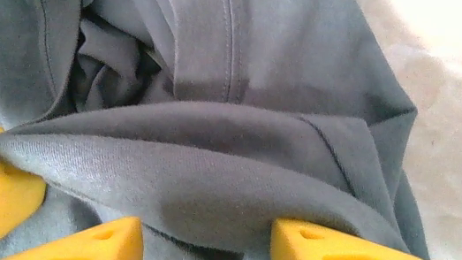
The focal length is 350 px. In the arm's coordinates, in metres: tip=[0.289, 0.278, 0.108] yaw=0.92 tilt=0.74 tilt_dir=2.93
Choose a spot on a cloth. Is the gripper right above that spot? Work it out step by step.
Cloth: pixel (168, 43)
Going straight down, the gripper lands at: (207, 234)
Offset right in the picture ≈ -0.037 m
Offset up in the picture ≈ 0.076 m
Picture right, in the arm's axes = (cos(yaw), sin(yaw)) = (cos(0.92), sin(0.92)) = (0.606, 0.796)
Picture up, in the arm's axes = (-sin(yaw), cos(yaw)) = (-0.796, 0.606)
Move = offset right × picture right + offset up × picture up = -0.037 × (0.606, 0.796) + 0.076 × (-0.796, 0.606) = (-0.083, 0.017) m
Target = tip + move = (0.289, 0.278) + (-0.083, 0.017) = (0.206, 0.295) m
Length of the move = √((-0.083)² + 0.017²) = 0.085 m
Lined up (within 0.02 m)? 0.085 ≥ 0.02, so no
